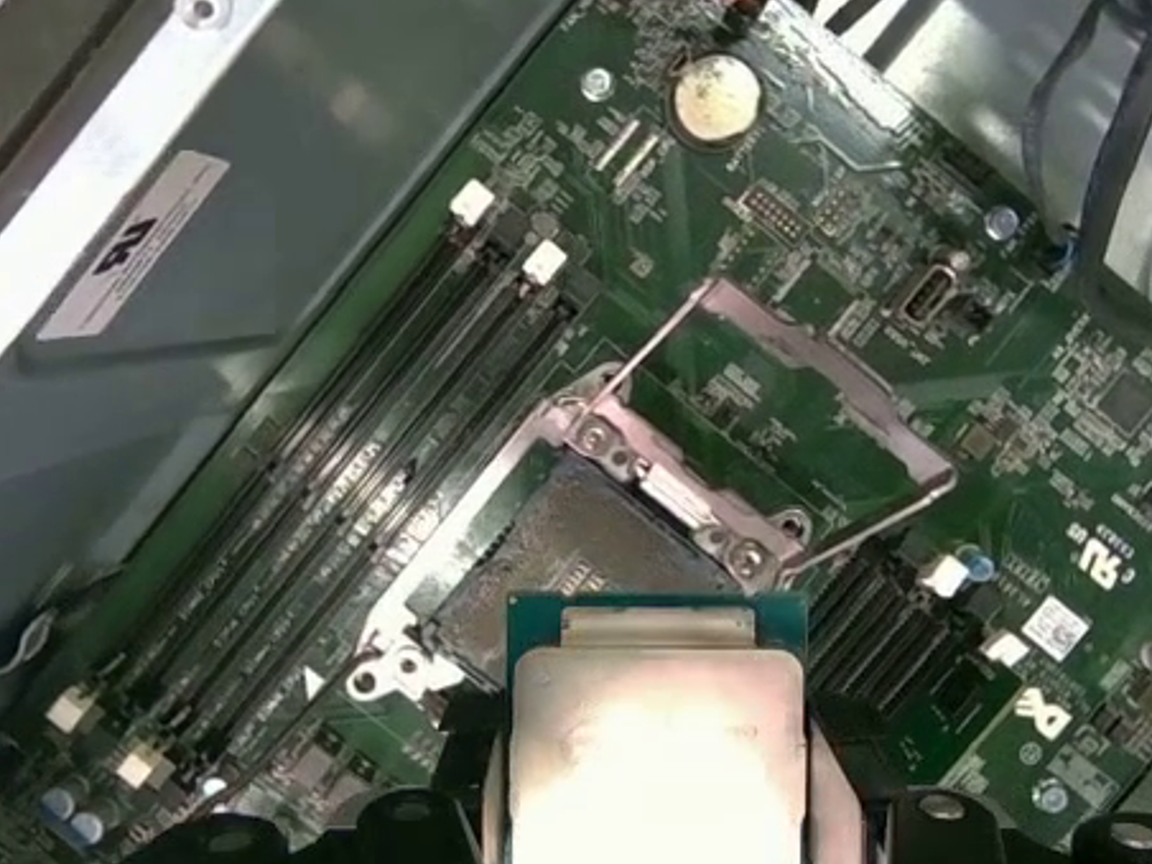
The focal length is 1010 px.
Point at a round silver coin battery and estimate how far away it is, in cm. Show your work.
Position in the image: (720, 103)
Opposite edges: (716, 54), (716, 149)
Apparent span = 149 - 54 = 95 px
Physical span ~ 2.2 cm
Depth = focal length * physical span / apparent span = 1010 * 2.2 / 95 = 23.4 cm
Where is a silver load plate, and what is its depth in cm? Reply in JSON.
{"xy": [796, 409], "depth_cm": 24.4}
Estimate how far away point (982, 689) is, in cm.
22.3
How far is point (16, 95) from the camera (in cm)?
8.9
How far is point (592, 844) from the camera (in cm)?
14.2
